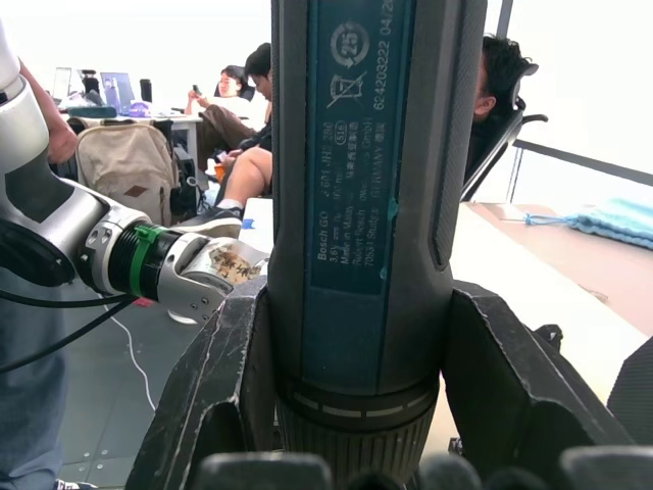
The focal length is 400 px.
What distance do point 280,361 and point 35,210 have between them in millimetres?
263

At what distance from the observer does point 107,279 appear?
281mm

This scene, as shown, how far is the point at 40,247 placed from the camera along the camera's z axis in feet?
0.86

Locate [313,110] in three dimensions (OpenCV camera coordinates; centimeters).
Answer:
(-0.2, -2.2, 6.3)

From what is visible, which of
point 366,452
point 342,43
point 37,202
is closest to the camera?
point 342,43

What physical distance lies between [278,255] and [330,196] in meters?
0.02

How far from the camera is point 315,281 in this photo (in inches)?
2.83

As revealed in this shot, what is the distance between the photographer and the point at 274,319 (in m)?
0.08

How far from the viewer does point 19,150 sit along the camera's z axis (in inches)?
9.41

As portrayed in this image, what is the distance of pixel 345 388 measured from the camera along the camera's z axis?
0.08 m

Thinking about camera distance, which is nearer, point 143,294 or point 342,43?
point 342,43

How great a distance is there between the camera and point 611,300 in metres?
0.42

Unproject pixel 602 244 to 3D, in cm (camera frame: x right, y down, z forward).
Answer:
(40.4, -0.6, 58.9)

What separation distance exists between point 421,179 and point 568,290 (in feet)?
1.49

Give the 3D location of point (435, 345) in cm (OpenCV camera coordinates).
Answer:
(2.1, 1.9, 8.0)

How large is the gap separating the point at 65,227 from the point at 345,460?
0.873 ft

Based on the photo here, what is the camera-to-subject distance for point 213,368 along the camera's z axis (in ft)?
0.20

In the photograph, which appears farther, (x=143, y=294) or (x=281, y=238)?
(x=143, y=294)

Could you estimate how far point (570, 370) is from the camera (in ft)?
0.20

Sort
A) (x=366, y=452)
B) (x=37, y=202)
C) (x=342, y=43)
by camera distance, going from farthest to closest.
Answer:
(x=37, y=202) > (x=366, y=452) > (x=342, y=43)

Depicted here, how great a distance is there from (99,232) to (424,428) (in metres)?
0.27

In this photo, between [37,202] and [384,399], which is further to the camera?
[37,202]
